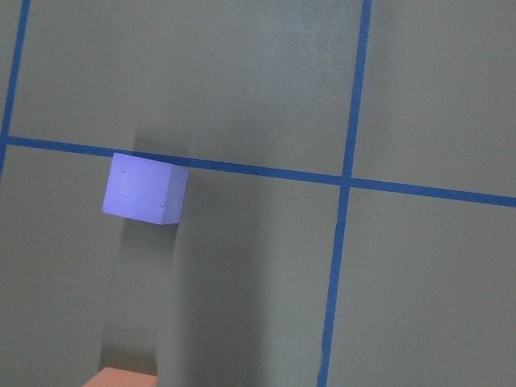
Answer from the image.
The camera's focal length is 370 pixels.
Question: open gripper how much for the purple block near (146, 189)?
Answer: 8.0 cm, roughly.

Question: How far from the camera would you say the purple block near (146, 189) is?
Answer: Approximately 36.3 cm.

